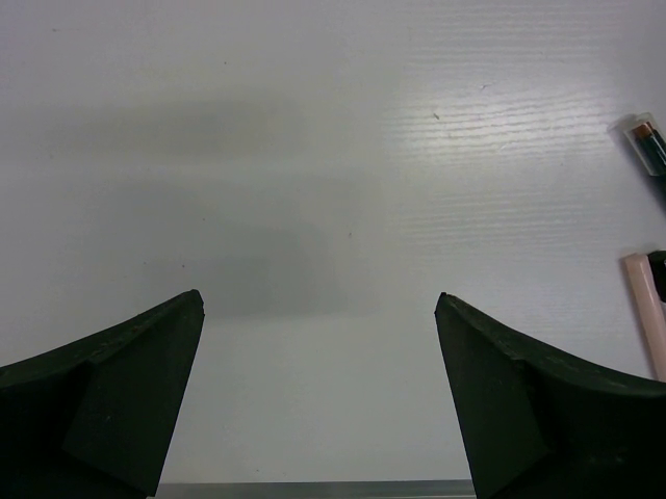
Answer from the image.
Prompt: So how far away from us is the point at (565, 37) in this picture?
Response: 24.1 cm

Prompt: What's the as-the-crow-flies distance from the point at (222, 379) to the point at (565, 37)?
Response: 32.8 cm

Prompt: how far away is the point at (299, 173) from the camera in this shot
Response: 26.8 cm

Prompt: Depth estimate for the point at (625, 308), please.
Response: 28.7 cm

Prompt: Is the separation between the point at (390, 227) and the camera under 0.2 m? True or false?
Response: false

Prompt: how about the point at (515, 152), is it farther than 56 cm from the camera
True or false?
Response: false

